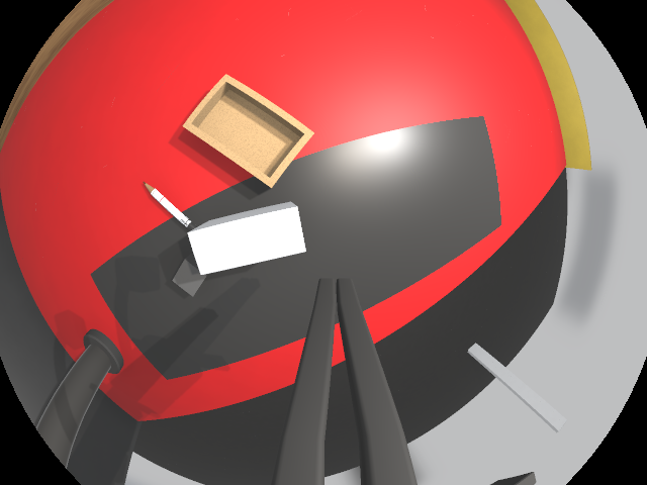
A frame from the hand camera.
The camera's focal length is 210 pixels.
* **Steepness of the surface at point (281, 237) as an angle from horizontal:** 0 degrees
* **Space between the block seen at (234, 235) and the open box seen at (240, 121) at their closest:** 18 millimetres
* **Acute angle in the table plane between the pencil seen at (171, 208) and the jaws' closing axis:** 43 degrees
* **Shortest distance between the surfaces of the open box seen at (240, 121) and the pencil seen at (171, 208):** 72 millimetres
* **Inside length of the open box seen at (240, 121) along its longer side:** 99 millimetres
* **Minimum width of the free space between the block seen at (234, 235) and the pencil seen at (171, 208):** 15 millimetres
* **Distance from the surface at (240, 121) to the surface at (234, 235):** 122 millimetres
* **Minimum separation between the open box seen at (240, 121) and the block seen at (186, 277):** 111 millimetres
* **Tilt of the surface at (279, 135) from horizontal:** 0 degrees
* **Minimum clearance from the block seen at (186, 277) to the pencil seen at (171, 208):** 25 millimetres
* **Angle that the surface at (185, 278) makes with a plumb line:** 90 degrees
